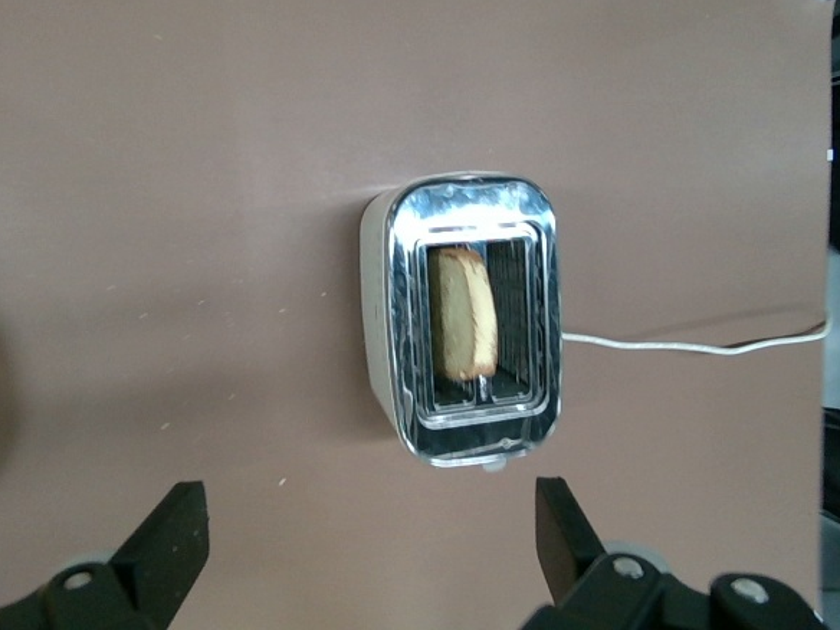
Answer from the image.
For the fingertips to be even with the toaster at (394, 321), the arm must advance 11.5 in.
